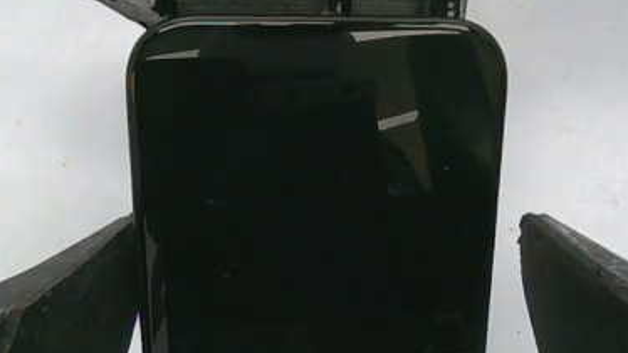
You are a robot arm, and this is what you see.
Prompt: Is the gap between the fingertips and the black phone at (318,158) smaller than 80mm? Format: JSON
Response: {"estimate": true}

